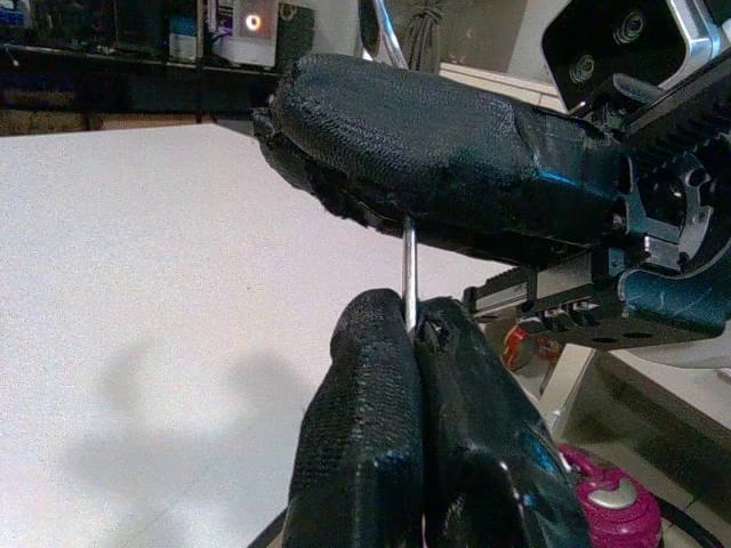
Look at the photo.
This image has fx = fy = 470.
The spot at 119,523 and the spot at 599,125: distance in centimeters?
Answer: about 24 cm
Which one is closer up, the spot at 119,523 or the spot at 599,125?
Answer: the spot at 599,125
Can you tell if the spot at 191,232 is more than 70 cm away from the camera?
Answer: nope
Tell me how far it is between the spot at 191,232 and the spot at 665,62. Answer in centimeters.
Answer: about 43 cm
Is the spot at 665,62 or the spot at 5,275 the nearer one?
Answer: the spot at 665,62
